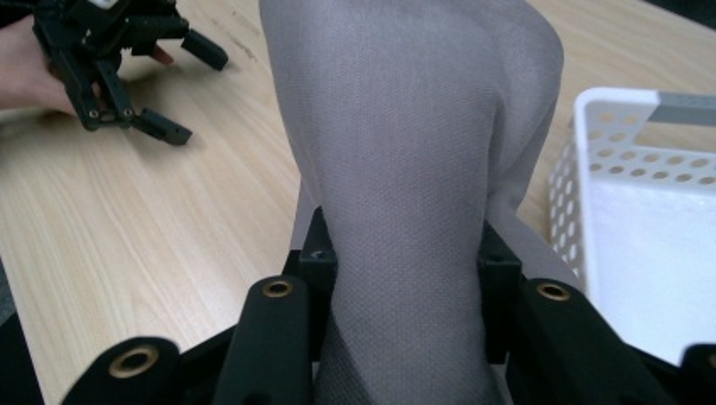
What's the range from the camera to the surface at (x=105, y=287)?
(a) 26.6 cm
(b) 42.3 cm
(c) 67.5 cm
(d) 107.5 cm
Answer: (a) 26.6 cm
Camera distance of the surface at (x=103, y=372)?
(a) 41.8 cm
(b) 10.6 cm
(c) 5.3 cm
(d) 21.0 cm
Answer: (c) 5.3 cm
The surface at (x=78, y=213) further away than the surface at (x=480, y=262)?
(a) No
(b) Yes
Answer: (b) Yes
